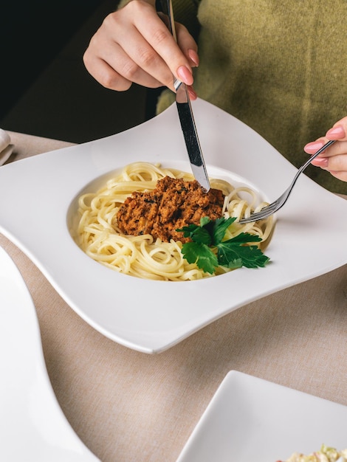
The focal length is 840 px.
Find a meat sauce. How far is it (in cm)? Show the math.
Position in the image: (168, 209)
Edge pixels: (117, 221), (224, 196)
Size in pixels = sqrt((224 - 117)**2 + (221 - 196)**2) = 110 px
Actual size ~ 9.3 cm
Distance = focal length * actual size / size in pixels = 840 * 9.3 / 110 = 71.0 cm
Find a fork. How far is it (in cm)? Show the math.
Position in the image: (285, 194)
Edge pixels: (243, 223), (334, 139)
Size in pixels = sqrt((334 - 243)**2 + (223 - 139)**2) = 124 px
Actual size ~ 10.5 cm
Distance = focal length * actual size / size in pixels = 840 * 10.5 / 124 = 71.1 cm
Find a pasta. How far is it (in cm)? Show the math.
Position in the image: (145, 246)
Edge pixels: (74, 230), (272, 223)
Size in pixels = sqrt((272 - 74)**2 + (230 - 223)**2) = 198 px
Actual size ~ 17.0 cm
Distance = focal length * actual size / size in pixels = 840 * 17.0 / 198 = 72.1 cm
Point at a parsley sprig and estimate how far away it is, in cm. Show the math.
Position in the image: (219, 248)
Edge pixels: (176, 229), (269, 258)
Size in pixels = sqrt((269 - 176)**2 + (258 - 229)**2) = 97 px
Actual size ~ 7.6 cm
Distance = focal length * actual size / size in pixels = 840 * 7.6 / 97 = 65.8 cm
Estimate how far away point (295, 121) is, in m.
0.936
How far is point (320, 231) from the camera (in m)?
0.686
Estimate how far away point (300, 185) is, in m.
0.739
